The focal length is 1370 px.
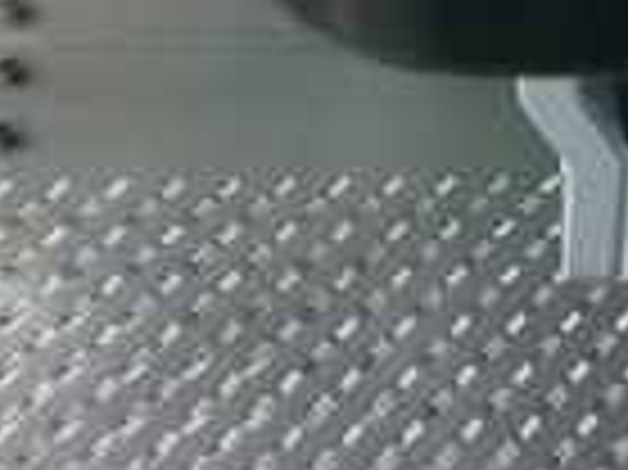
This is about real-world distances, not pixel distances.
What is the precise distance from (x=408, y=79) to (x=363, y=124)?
1.11 inches

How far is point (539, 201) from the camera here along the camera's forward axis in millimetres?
510

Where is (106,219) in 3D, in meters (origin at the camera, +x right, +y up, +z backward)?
(-0.073, 0.006, -0.506)

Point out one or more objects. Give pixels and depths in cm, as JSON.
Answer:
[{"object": "perforated table", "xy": [110, 454], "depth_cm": 46.0}]

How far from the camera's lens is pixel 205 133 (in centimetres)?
52.6

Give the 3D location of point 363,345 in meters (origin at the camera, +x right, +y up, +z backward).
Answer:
(0.017, -0.038, -0.480)

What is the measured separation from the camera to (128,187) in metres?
0.514

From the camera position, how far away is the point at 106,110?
1.744ft

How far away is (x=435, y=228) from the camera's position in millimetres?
504

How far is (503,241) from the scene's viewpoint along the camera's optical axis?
500 mm

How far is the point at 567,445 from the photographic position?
1.508ft

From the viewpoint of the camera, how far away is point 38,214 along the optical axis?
0.508 metres

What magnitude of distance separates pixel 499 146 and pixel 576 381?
0.100 metres

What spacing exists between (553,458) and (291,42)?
0.644 feet

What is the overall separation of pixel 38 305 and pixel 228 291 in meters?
0.063
